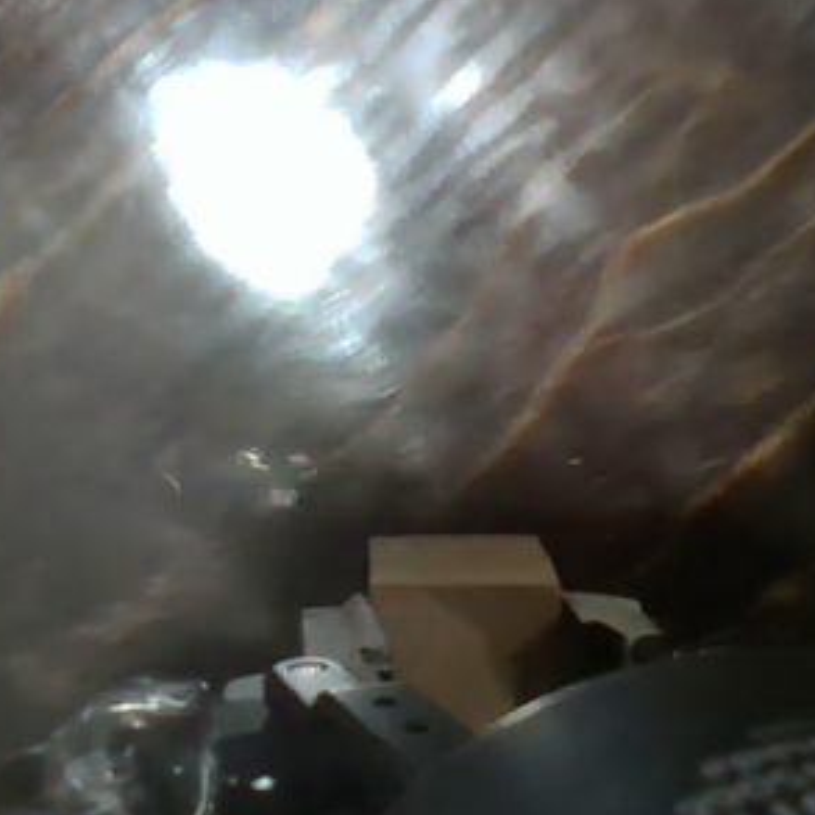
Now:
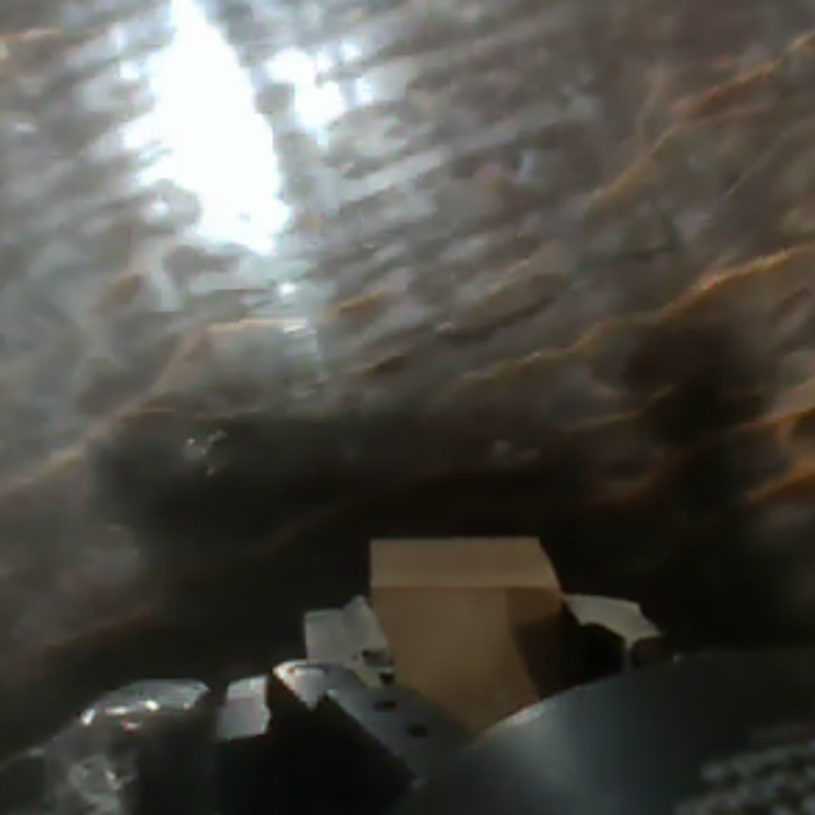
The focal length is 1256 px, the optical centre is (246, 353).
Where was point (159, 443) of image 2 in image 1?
[622, 375]
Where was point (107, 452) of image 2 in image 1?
[569, 401]
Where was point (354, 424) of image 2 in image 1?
out of view
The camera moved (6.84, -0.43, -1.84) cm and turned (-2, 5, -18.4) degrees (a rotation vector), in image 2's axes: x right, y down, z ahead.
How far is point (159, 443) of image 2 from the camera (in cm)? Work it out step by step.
In image 1: (622, 375)
Lens distortion: small
Corrected for the turn = (622, 375) rotated by (2, -5, 18.4) degrees = (488, 430)
Parallax in x = 488 − 159 = 329 px
Pixels from centre = 488 − 246 = 242 px
Depth = (focal length × move right − pixels from centre × move ahead) / parallax = (1256 × 6.84 − 242 × (-1.84)) / 329 = (8591.04 − (-445.28)) / 329 = 9036.32 / 329 = 27.5 cm
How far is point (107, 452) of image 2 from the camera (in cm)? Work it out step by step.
In image 1: (569, 401)
Lens distortion: small
Corrected for the turn = (569, 401) rotated by (2, -5, 18.4) degrees = (432, 438)
Parallax in x = 432 − 107 = 325 px
Pixels from centre = 432 − 246 = 186 px
Depth = (focal length × move right − pixels from centre × move ahead) / parallax = (1256 × 6.84 − 186 × (-1.84)) / 325 = (8591.04 − (-342.24)) / 325 = 8933.28 / 325 = 27.5 cm
